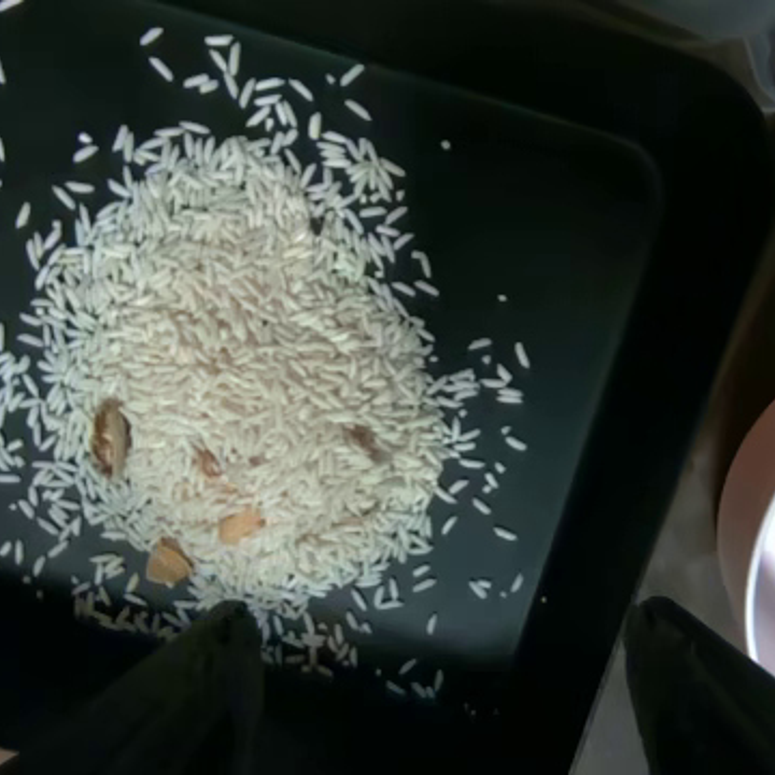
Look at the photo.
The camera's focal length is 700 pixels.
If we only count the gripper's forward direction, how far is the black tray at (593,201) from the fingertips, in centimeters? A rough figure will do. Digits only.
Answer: 11
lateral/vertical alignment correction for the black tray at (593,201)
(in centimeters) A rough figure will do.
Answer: right by 4, up by 4
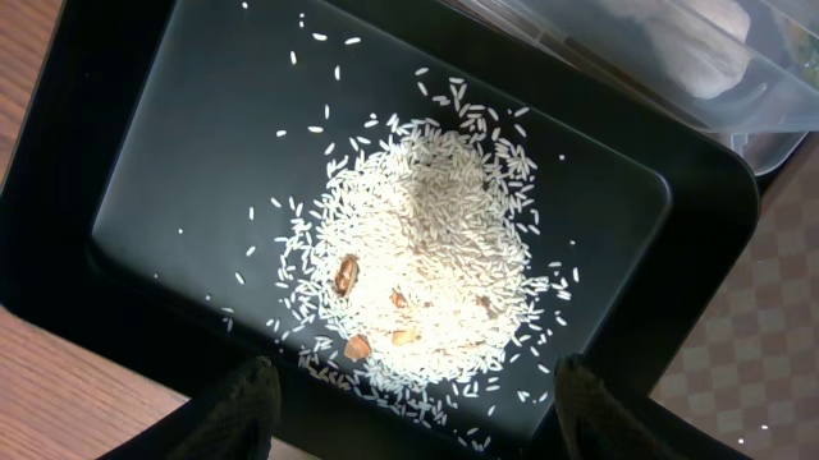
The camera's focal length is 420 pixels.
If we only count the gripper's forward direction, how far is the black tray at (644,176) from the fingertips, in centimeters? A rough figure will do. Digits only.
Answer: 12
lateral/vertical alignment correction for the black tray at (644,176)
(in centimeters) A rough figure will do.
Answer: right by 11, up by 1
